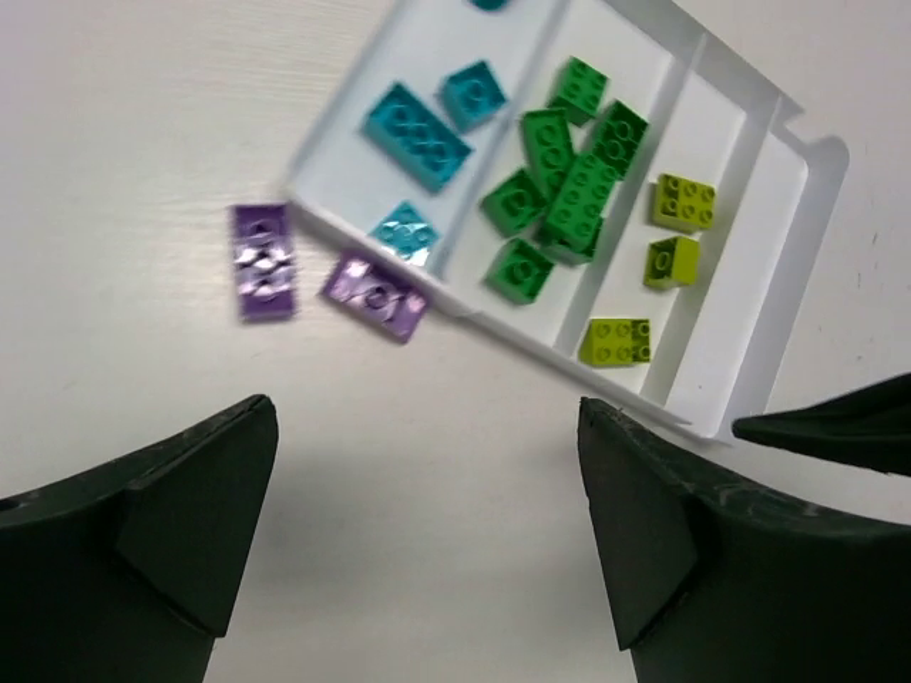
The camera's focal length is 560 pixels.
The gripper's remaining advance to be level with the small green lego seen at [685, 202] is 0.257 m.
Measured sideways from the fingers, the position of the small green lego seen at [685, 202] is 0.178 m to the right.
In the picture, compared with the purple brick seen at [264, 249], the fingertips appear lower.
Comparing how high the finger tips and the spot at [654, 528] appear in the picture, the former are higher.
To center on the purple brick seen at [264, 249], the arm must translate left.
